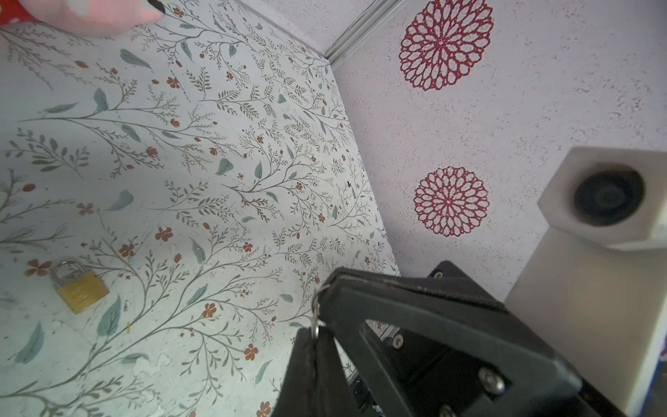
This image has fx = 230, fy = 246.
Judging from the image, the brass padlock at (84, 290) is about 0.043 metres long.
